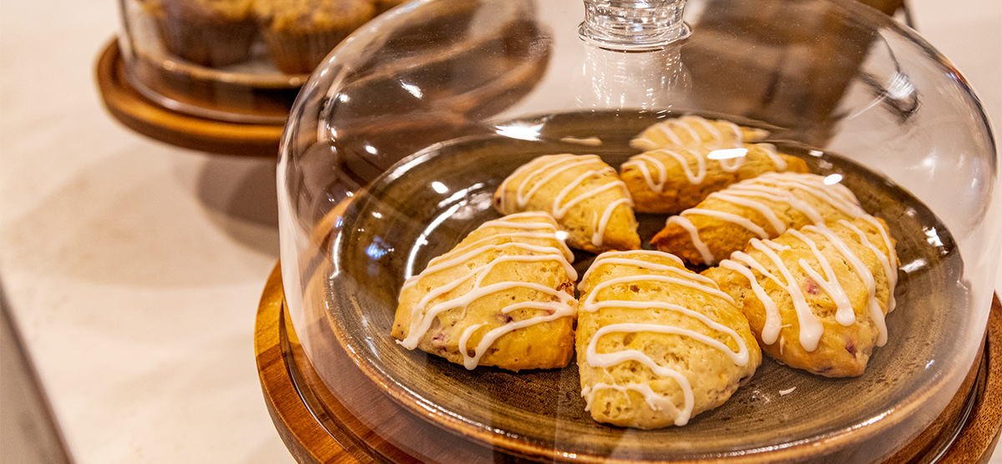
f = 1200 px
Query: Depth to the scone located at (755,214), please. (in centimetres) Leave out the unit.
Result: 56.3
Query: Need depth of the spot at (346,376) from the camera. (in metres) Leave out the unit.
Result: 0.514
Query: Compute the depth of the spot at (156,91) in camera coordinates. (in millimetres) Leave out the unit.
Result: 787
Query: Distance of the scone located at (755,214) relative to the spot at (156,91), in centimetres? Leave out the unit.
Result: 41.9
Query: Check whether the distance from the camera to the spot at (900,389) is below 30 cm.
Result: nope
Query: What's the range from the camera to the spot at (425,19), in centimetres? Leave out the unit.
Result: 58.0
